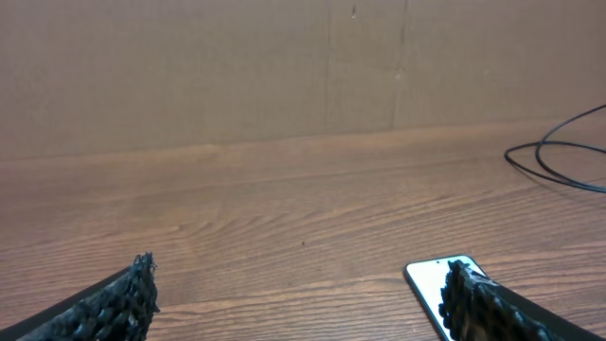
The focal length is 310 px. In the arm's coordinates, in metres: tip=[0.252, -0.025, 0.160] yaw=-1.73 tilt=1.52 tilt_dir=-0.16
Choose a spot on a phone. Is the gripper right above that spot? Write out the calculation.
Phone: at (431, 278)
Going straight down, the gripper lands: below the picture
Gap right in the picture ≈ 0.125 m
Gap up in the picture ≈ 0.147 m
Picture right, in the arm's axes = (cos(yaw), sin(yaw)) = (cos(-1.73), sin(-1.73)) = (-0.159, -0.987)
Picture up, in the arm's axes = (-sin(yaw), cos(yaw)) = (0.987, -0.159)
Move = gap right × picture right + gap up × picture up = 0.125 × (-0.159, -0.987) + 0.147 × (0.987, -0.159) = (0.125, -0.147) m
New position = tip + move = (0.252, -0.025) + (0.125, -0.147) = (0.377, -0.172) m
Distance to move = √(0.125² + (-0.147)²) = 0.193 m
Lined up (within 0.02 m)? 0.193 ≥ 0.02, so no
